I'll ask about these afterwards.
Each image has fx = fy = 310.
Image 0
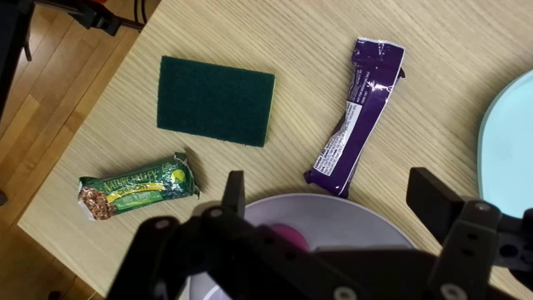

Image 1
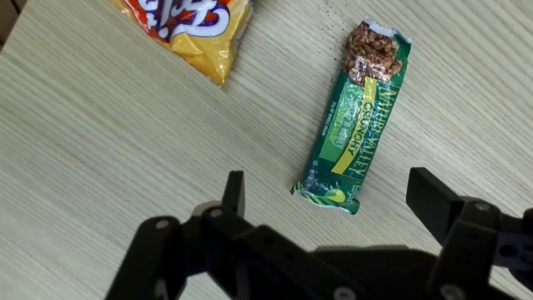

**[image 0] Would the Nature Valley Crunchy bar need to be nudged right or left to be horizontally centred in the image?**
right

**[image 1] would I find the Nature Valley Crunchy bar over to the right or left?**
right

